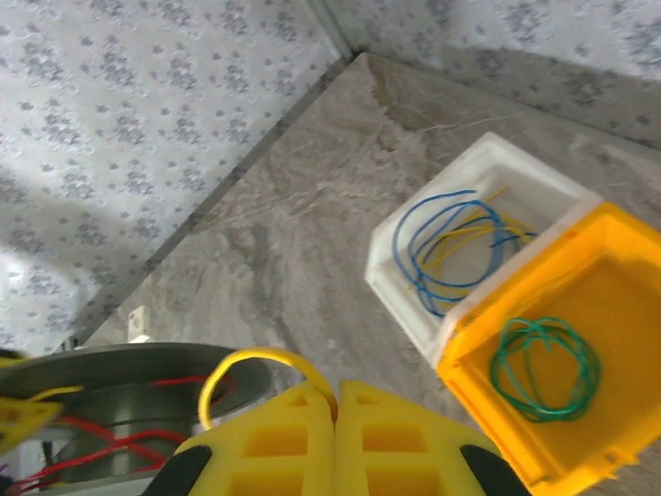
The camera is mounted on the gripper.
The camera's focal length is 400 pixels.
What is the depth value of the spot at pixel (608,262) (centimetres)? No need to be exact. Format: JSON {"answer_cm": 33}
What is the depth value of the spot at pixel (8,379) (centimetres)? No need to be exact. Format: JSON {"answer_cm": 21}
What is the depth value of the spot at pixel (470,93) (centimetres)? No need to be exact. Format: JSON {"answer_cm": 51}
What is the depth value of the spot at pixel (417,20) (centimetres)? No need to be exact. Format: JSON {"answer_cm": 51}
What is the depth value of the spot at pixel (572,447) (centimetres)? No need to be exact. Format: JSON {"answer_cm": 28}
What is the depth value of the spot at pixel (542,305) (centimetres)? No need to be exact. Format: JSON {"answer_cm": 33}
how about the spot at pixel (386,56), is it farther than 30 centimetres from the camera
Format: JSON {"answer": true}
